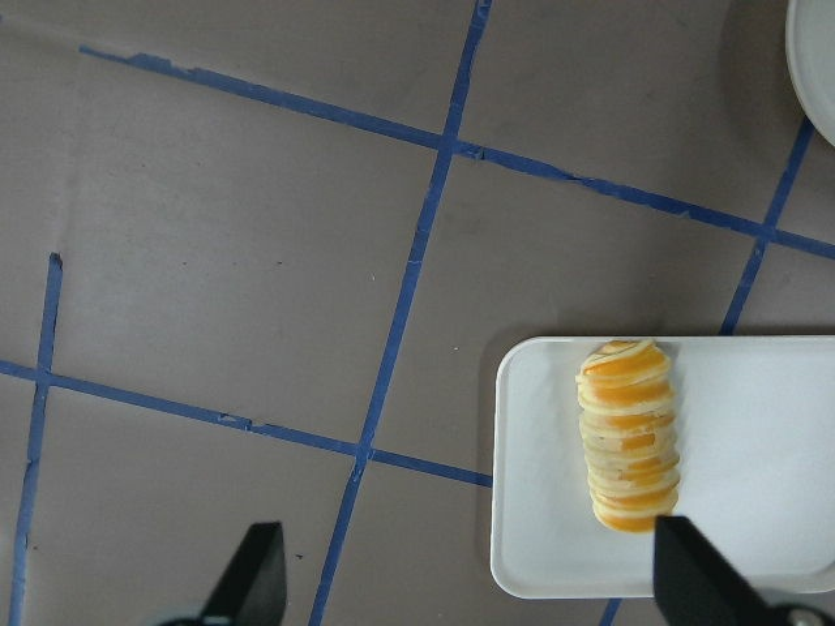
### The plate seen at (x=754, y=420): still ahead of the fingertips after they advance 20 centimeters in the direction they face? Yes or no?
Yes

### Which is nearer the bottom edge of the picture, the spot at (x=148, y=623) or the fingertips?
The spot at (x=148, y=623) is nearer the bottom of the picture than the fingertips.

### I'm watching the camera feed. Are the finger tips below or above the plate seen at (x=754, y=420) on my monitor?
The finger tips appear below the plate seen at (x=754, y=420) in the frame.

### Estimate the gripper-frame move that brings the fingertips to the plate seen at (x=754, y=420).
The gripper should go 24.2 centimeters to the right, 5.8 centimeters down and 29.8 centimeters forward.

